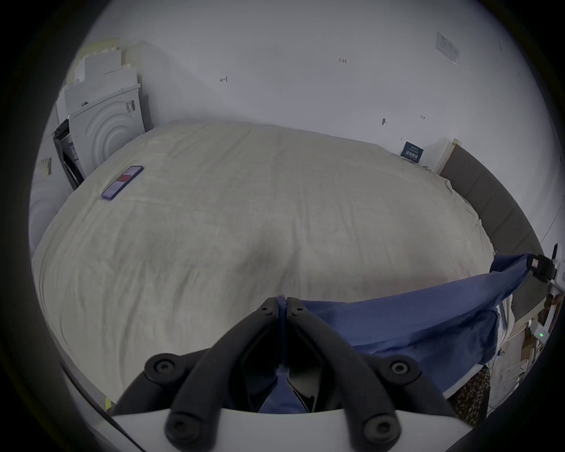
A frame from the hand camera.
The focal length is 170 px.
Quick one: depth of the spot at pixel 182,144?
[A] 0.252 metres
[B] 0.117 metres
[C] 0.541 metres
C

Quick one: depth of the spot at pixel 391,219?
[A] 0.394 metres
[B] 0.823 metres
A

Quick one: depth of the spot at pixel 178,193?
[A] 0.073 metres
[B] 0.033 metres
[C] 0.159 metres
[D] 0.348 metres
D

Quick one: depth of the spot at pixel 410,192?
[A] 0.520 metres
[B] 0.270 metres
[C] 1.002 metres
A

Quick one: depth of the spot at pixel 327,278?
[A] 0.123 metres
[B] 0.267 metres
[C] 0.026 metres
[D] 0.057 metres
B

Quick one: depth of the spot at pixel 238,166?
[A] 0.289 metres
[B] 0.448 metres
B

